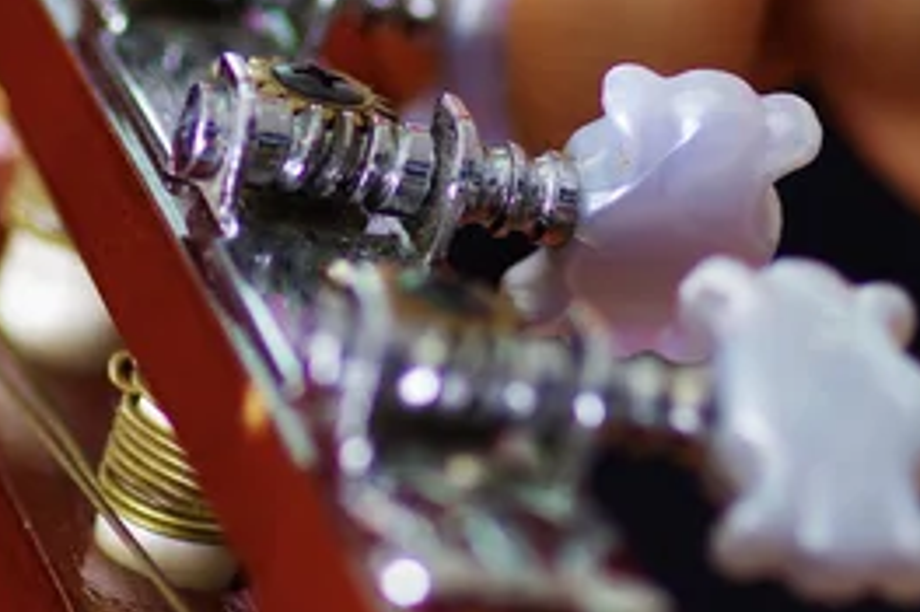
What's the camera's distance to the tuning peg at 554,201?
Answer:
21.4 centimetres
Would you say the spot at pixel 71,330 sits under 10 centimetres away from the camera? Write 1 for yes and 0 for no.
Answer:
0
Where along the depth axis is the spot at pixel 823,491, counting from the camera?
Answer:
18.4 centimetres
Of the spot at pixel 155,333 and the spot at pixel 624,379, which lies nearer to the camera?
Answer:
the spot at pixel 624,379
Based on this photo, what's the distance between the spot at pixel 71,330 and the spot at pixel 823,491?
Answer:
7.5 centimetres
